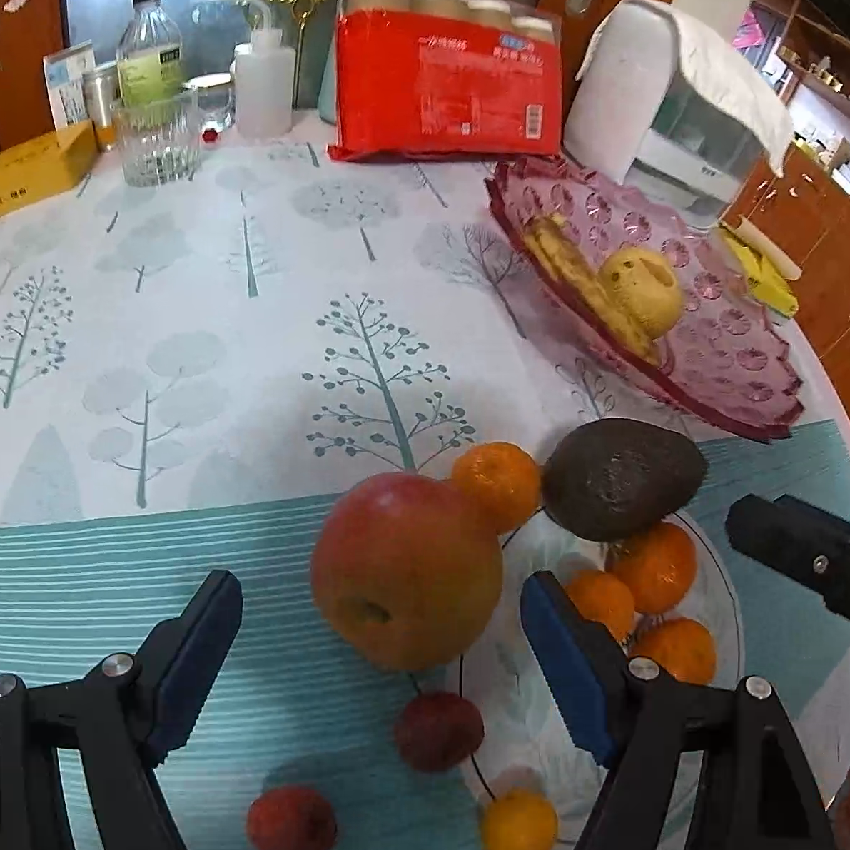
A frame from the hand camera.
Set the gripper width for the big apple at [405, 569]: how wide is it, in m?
0.065 metres.
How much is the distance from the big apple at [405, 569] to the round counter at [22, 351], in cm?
26.7 centimetres.
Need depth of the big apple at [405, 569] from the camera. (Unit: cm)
12.6 centimetres.
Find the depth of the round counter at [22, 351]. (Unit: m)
0.206 metres.
